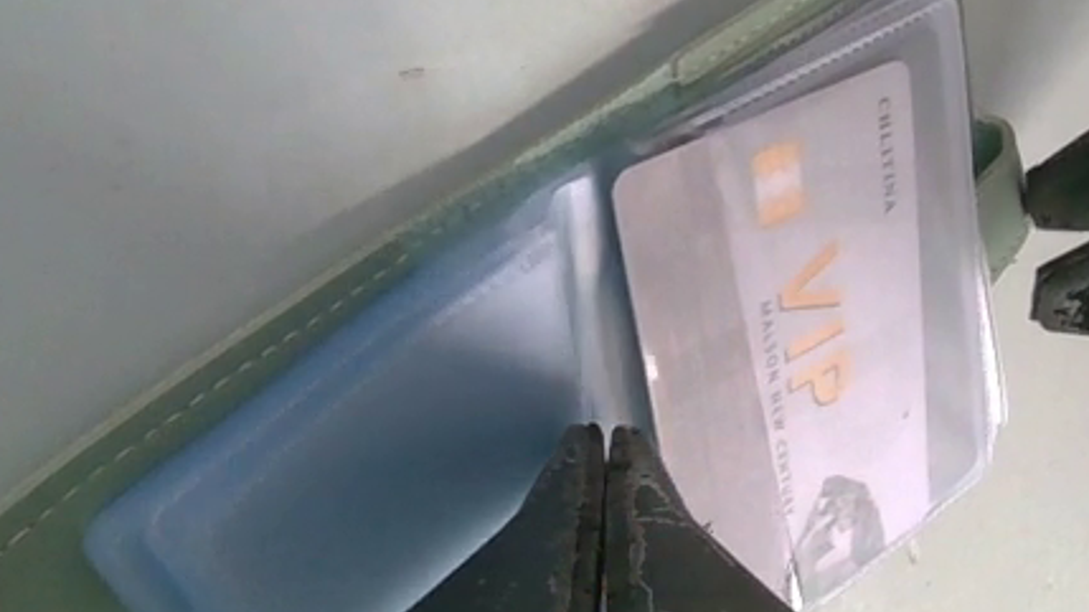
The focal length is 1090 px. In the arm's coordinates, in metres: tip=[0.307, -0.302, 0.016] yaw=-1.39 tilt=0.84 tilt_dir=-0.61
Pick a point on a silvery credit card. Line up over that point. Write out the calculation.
Silvery credit card: at (765, 214)
Where the gripper would land: (571, 430)
Error right in the image ≈ 0.026 m
Error up in the image ≈ 0.030 m
Image right, in the arm's axes = (cos(yaw), sin(yaw)) = (cos(-1.39), sin(-1.39)) = (0.180, -0.984)
Image up, in the arm's axes = (-sin(yaw), cos(yaw)) = (0.984, 0.180)
Move = error right × image right + error up × image up = 0.026 × (0.180, -0.984) + 0.030 × (0.984, 0.180) = (0.034, -0.020) m
Target = tip + move = (0.307, -0.302) + (0.034, -0.020) = (0.341, -0.322) m
Distance to move = √(0.034² + (-0.020)²) = 0.039 m
Lined up to begin with (within 0.02 m)? 0.039 ≥ 0.02, so no
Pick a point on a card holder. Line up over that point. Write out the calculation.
Card holder: at (442, 283)
Where the gripper would land: (571, 430)
Error right in the image ≈ -0.021 m
Error up in the image ≈ 0.027 m
Image right, in the arm's axes = (cos(yaw), sin(yaw)) = (cos(-1.39), sin(-1.39)) = (0.180, -0.984)
Image up, in the arm's axes = (-sin(yaw), cos(yaw)) = (0.984, 0.180)
Move = error right × image right + error up × image up = -0.021 × (0.180, -0.984) + 0.027 × (0.984, 0.180) = (0.023, 0.026) m
Target = tip + move = (0.307, -0.302) + (0.023, 0.026) = (0.330, -0.276) m
Distance to move = √(0.023² + 0.026²) = 0.035 m
Lined up to begin with (within 0.02 m)? 0.035 ≥ 0.02, so no
